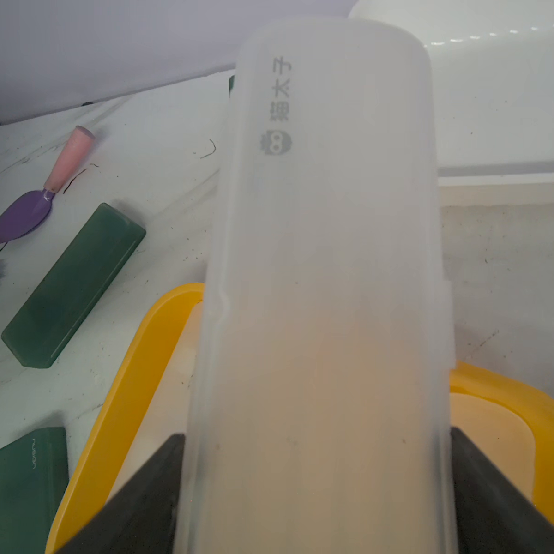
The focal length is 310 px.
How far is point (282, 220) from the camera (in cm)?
10.3
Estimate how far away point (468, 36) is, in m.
0.372
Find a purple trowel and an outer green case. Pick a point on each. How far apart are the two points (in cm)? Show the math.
Purple trowel: pixel (27, 212), depth ≈ 46.4 cm
Outer green case: pixel (46, 322), depth ≈ 36.9 cm
Offset across the image ≈ 17.5 cm
Depth offset = 46.4 - 36.9 = 9.5 cm
Distance = √(offset across the image² + depth offset²) = √(17.5² + 9.5²) = 19.9 cm
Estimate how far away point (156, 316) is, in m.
0.286
